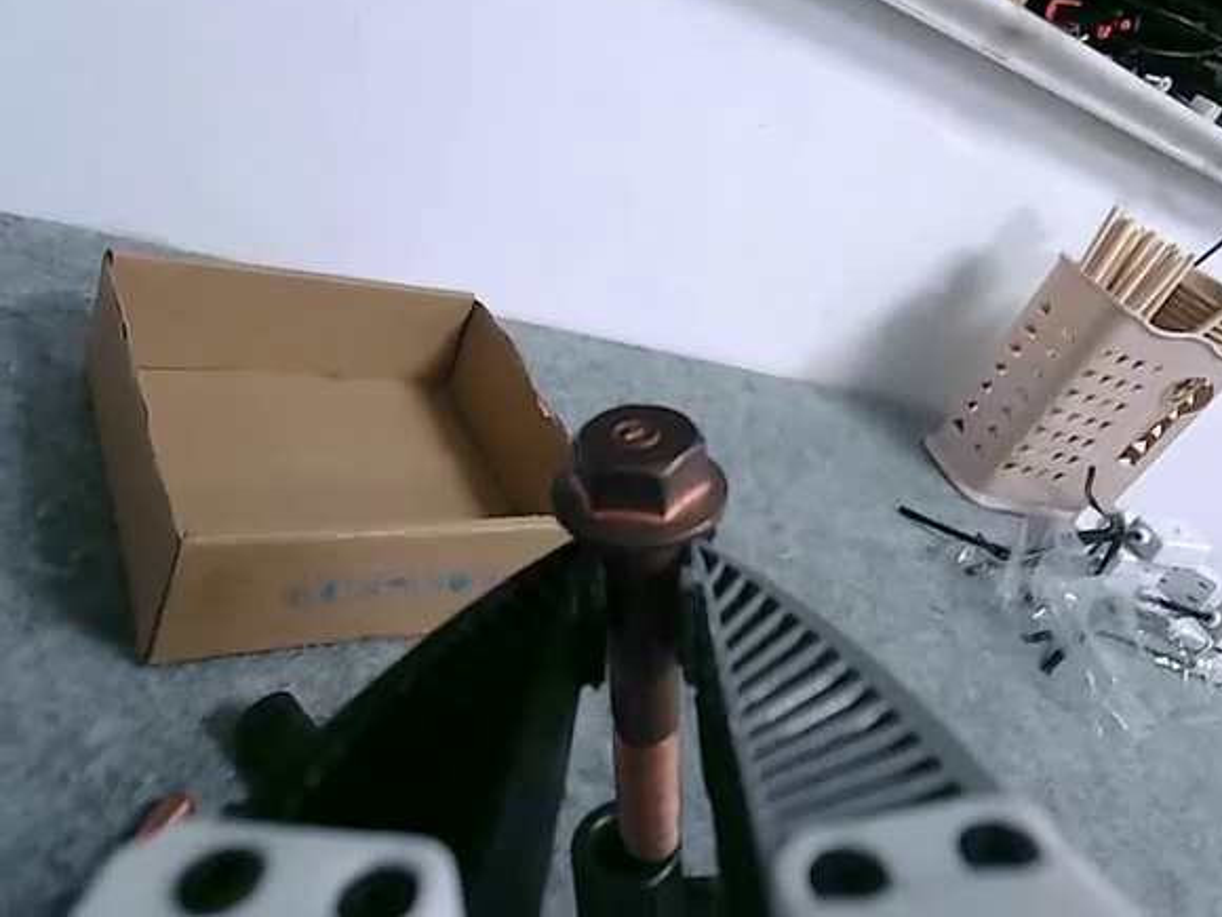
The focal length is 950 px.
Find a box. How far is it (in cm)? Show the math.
Pixel: (333, 452)
Endpoints: (106, 460), (548, 413)
Apparent size = √((548 - 106)² + (460 - 413)²) = 444 px
Physical size ≈ 16.4 cm
Distance from the camera = focal length · physical size / apparent size = 950 · 16.4 / 444 = 35.1 cm
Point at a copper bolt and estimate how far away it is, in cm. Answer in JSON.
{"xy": [639, 494], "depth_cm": 10.7}
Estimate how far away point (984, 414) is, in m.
0.65
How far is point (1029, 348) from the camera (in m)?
0.63
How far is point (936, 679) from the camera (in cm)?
44.7
